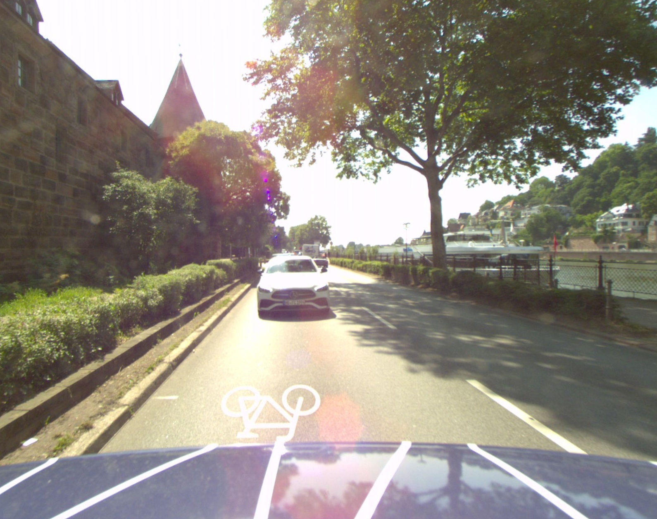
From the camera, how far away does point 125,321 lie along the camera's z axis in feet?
19.0

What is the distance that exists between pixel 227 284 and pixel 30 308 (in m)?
6.59

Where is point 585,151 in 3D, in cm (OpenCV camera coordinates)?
(1239, -533, 2022)

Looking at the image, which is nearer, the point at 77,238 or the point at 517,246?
the point at 77,238

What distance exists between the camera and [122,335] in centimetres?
554

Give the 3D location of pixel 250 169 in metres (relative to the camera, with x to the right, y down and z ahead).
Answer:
(-5.24, -5.95, 24.26)

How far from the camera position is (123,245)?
1920cm

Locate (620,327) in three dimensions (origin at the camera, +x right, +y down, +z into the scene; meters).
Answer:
(5.60, 1.32, 8.20)

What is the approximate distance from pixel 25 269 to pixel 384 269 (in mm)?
18402

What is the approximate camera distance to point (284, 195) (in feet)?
91.7

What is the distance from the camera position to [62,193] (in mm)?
13497

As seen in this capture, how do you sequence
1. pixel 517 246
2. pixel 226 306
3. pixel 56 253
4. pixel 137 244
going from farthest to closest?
pixel 517 246 → pixel 137 244 → pixel 56 253 → pixel 226 306

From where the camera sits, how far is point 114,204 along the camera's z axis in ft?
54.7

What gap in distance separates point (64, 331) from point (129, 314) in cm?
186

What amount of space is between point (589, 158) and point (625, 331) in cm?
1565

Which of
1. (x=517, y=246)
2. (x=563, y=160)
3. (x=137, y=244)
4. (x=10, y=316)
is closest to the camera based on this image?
(x=10, y=316)

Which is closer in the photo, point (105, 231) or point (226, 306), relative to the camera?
point (226, 306)

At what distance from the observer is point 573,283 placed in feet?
48.7

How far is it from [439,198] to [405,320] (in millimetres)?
12473

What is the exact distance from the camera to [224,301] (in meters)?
11.6

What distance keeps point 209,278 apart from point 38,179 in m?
7.58

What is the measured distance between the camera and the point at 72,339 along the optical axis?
3.84m
